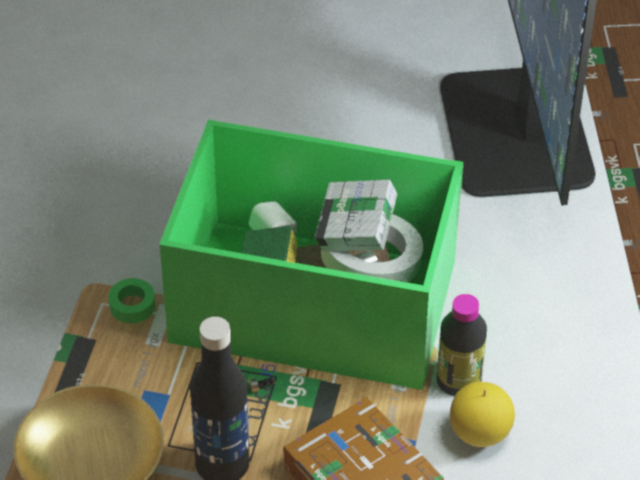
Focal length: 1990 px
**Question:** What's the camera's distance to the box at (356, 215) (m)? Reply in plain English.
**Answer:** The box at (356, 215) sits about 2.23m away.

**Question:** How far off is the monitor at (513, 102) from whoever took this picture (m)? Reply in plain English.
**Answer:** I'd estimate 2.55m.

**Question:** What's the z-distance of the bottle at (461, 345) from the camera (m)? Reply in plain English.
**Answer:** Depth: 2.18m.

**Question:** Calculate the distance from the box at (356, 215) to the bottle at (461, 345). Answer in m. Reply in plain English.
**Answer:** That's roughly 0.19m.

